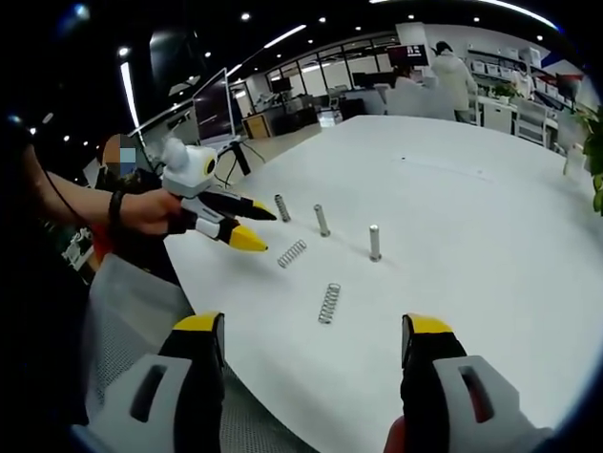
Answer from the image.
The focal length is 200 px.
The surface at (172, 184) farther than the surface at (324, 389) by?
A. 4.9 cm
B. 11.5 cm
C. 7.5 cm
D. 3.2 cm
C.
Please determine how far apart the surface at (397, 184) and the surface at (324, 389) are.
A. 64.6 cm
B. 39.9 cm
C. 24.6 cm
B.
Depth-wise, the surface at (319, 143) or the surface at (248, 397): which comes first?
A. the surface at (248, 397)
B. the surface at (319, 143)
A.
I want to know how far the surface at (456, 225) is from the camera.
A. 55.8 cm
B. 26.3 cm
B.
